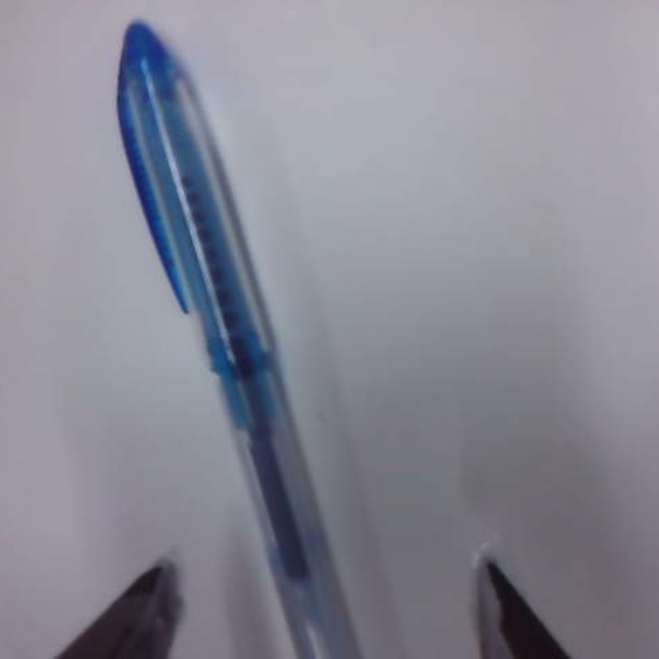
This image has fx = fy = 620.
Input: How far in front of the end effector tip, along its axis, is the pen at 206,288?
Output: Around 5.1 cm
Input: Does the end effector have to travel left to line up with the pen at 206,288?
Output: Yes
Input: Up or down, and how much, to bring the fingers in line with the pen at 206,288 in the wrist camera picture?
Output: 2.1 cm up
